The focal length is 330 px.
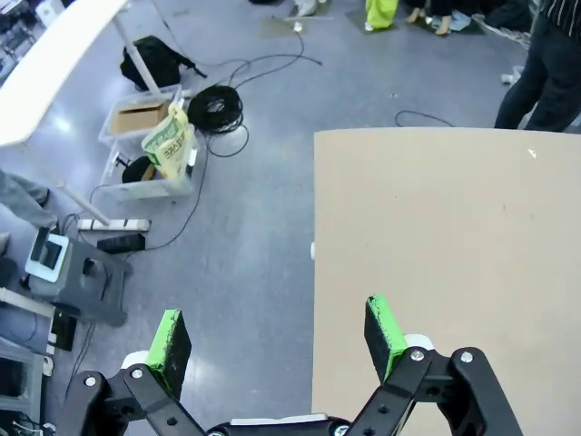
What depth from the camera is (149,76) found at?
71.24 inches

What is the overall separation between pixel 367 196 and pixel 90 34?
4.086 ft

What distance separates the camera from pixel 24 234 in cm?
189.0

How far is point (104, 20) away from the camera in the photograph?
1.019 metres

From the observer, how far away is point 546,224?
17.13 inches

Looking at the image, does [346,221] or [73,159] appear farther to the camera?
[73,159]

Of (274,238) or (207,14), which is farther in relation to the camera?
(207,14)

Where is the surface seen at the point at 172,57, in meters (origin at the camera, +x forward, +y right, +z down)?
(1.920, -0.793, -1.104)

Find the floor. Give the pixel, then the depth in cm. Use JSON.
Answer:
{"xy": [246, 209], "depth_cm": 158.9}

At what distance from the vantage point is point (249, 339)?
4.348 feet

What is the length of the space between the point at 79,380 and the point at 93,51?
3870 millimetres

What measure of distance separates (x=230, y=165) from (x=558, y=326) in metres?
1.607

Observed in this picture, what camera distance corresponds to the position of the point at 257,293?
140.2 centimetres

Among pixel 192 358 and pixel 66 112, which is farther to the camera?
pixel 66 112

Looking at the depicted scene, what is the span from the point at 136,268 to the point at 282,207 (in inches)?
32.36

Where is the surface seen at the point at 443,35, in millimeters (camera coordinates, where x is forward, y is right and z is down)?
(1939, 1114, -1353)

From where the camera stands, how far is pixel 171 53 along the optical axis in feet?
6.224

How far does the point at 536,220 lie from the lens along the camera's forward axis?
443 millimetres
